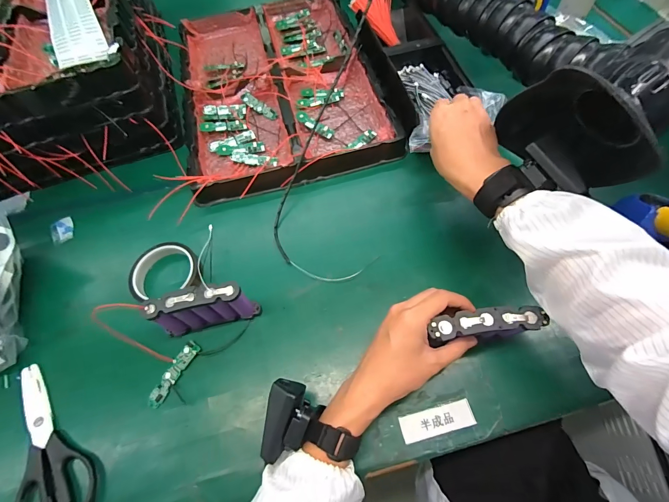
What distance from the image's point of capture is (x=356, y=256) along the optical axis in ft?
1.505

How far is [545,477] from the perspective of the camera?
419mm

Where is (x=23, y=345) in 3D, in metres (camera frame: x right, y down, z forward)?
(-0.408, 0.124, 0.426)

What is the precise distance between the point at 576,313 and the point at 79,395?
54.8 centimetres

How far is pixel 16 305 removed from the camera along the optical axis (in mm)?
442

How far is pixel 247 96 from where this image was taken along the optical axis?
0.617 m

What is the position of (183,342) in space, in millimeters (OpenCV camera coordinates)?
(-193, 118, 415)

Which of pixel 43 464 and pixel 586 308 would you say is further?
pixel 43 464

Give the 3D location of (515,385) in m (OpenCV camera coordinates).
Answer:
(0.215, 0.160, 0.386)

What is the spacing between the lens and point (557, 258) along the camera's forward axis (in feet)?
0.927

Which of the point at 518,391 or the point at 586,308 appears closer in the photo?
the point at 586,308

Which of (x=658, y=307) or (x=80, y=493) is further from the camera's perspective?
(x=80, y=493)

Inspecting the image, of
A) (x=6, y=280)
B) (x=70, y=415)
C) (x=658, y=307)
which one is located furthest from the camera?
(x=6, y=280)

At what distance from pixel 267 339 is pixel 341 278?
126mm

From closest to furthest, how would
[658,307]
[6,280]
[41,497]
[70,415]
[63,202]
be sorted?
[658,307], [41,497], [70,415], [6,280], [63,202]

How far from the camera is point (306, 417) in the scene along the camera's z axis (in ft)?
0.995

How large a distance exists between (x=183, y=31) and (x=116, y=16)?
8.59 inches

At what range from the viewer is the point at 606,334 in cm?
26.6

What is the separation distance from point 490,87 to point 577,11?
217mm

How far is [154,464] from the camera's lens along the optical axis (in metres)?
0.360

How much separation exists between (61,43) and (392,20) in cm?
59.5

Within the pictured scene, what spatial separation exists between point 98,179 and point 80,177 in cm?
2.8

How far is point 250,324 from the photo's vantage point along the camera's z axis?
0.425m
